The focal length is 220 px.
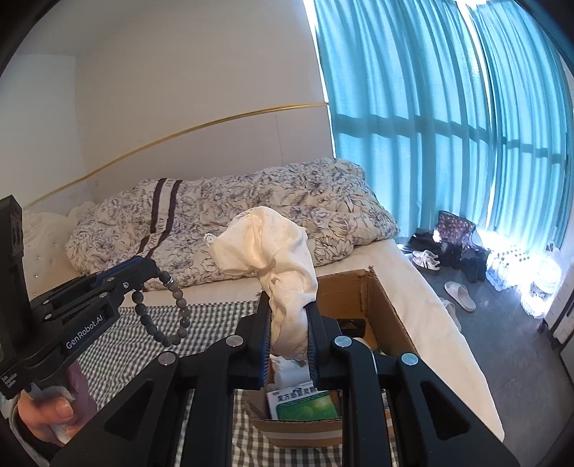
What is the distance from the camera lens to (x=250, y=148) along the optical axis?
1292 millimetres

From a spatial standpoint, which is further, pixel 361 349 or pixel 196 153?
pixel 196 153

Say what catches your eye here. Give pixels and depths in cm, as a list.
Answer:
- cardboard box (373, 305): 40.7 cm
- bunched cream cloth (273, 259): 10.7 cm
- checked cloth (201, 320): 57.8 cm

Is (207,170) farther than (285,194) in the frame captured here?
Yes

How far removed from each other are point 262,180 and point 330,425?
0.946 metres

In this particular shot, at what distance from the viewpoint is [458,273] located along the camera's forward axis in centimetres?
127.6

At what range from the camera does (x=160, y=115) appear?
46.06 inches

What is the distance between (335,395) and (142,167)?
1712 mm

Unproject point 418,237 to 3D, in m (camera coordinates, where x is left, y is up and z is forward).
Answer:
(-1.113, 0.037, 1.646)

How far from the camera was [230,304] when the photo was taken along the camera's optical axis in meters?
0.615

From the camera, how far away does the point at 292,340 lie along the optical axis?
0.335 feet

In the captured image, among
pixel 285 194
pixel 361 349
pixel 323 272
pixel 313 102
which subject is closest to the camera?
pixel 361 349

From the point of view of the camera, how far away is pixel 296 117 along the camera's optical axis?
120.8 centimetres

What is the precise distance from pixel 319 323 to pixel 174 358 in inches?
2.45

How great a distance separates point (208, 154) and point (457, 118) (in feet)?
6.329

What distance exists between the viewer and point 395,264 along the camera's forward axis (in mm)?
621

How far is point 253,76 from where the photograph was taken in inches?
42.71

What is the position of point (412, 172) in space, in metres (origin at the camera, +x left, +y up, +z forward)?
(-0.937, 0.509, 1.403)
